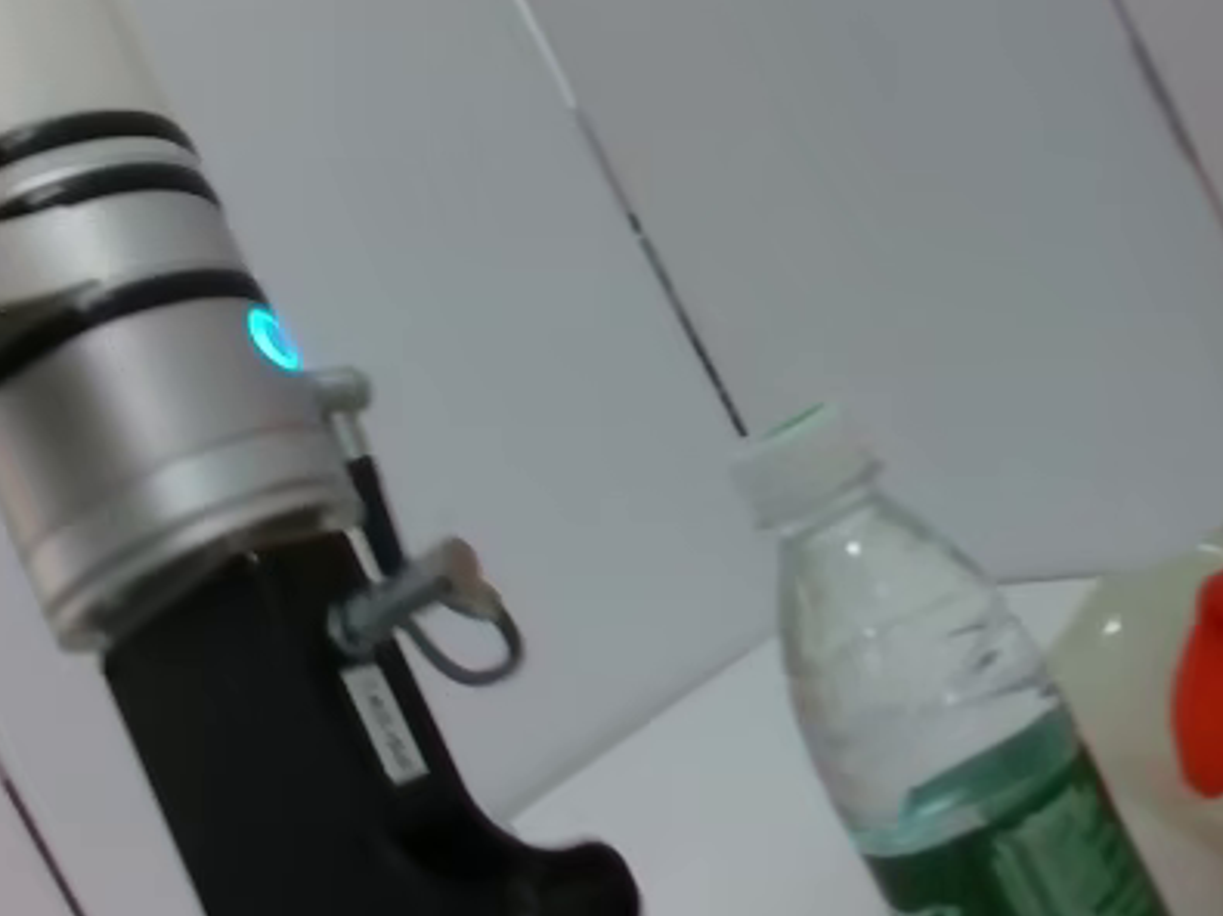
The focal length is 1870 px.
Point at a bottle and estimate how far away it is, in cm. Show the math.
Location: (958, 772)
Endpoints: (833, 802), (1058, 691)
Size in pixels = √((1058 - 833)² + (802 - 691)²) = 251 px
Physical size ≈ 5.8 cm
Distance from the camera = focal length × physical size / size in pixels = 1870 × 5.8 / 251 = 43.2 cm
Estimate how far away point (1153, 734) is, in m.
0.56
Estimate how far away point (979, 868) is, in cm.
41.7
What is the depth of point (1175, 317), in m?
0.73
